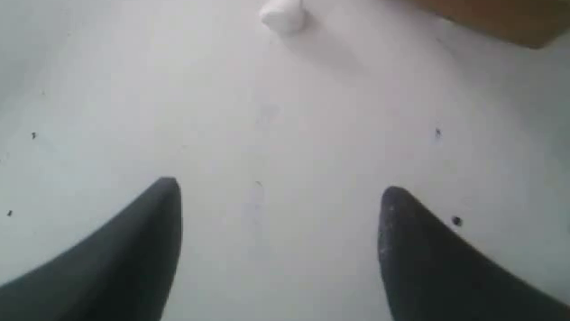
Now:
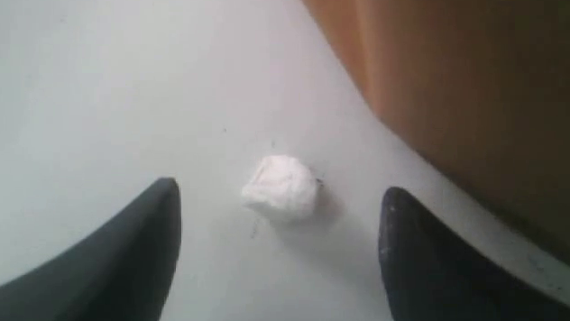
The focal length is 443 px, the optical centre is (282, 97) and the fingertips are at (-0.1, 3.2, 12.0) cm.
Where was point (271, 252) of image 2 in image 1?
[279, 50]
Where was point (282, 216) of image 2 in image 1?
[285, 28]
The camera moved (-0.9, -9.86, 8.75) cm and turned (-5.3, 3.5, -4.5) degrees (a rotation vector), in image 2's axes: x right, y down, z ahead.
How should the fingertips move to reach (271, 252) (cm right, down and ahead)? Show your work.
Same point in image 1: (279, 50)
Lens distortion: small
With the camera's turn undone = (279, 50) rotated by (5.3, -3.5, 4.5) degrees = (257, 7)
Disparity in y = 7 - 252 = -245 px
Pixels from centre = 7 - 97 = -90 px
Depth = (focal length * move down - pixels from centre * move ahead) / disparity = (443 * (-9.86) - (-90) * 8.75) / (-245) = (-4367.98 - (-787.5)) / (-245) = -3580.48 / (-245) = 14.6 cm
Right of the camera = (x - centre x) * depth / focal length = (271 - 282) * 14.6 / 443 = -0.4 cm
Down from the camera = (y - centre y) * depth / focal length = (252 - 97) * 14.6 / 443 = 5.1 cm
From the fingertips = (right, down, depth) - fingertips = (-0.4, 5.1, 14.6) - (-0.1, 3.2, 12.0) = (-0.3, 1.9, 2.6) cm
Between the fingers? no
